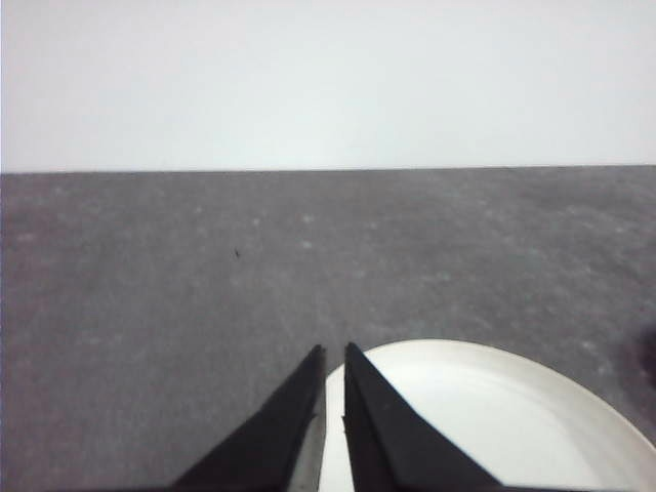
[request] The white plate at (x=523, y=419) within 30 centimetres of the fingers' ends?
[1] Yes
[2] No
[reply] 1
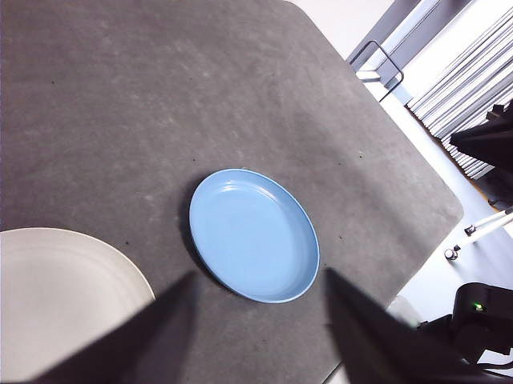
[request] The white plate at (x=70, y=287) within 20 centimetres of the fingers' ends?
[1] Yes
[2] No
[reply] 2
